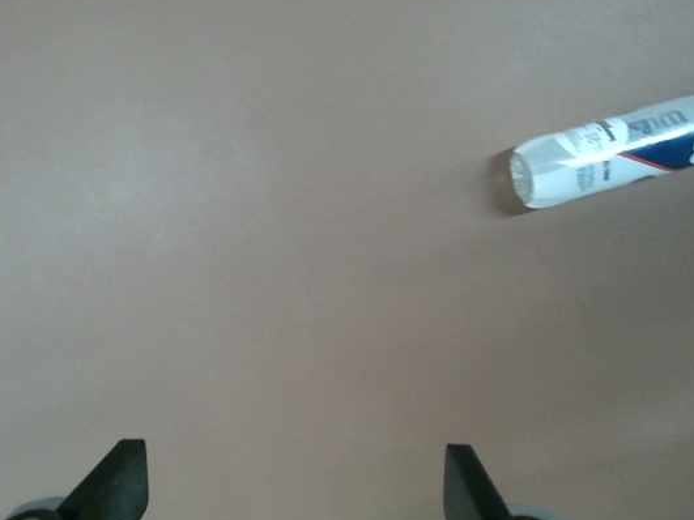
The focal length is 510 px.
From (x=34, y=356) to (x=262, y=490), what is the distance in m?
0.336

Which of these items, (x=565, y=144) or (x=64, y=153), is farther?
(x=64, y=153)

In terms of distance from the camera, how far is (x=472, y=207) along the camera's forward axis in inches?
23.51

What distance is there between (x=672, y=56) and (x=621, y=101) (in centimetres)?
6.9

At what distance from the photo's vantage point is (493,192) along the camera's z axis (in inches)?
23.43

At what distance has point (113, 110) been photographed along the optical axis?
0.562m

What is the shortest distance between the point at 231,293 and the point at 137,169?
0.585 ft

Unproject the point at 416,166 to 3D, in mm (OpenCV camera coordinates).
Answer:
(79, -106, 586)

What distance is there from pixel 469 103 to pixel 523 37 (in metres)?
0.089

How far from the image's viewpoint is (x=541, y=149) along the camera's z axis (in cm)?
53.0

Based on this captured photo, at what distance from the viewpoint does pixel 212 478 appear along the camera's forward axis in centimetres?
64.6

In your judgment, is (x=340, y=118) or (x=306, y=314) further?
(x=306, y=314)

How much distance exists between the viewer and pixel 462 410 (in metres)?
0.641

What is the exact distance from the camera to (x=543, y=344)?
0.629 metres

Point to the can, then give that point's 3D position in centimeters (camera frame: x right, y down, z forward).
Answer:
[625,166], at (28.0, -9.4, 52.2)

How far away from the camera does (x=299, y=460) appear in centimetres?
64.5

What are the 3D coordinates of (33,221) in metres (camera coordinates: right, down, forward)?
(-0.368, -0.045, 0.579)
